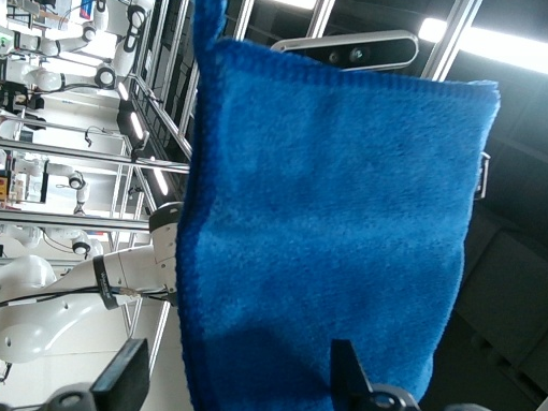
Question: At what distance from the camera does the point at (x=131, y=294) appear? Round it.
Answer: 83cm.

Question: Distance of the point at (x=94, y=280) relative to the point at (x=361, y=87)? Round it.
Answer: 79cm.

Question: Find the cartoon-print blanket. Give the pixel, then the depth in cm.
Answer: No cartoon-print blanket in view.

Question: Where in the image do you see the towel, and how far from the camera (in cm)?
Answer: (x=327, y=254), 15cm

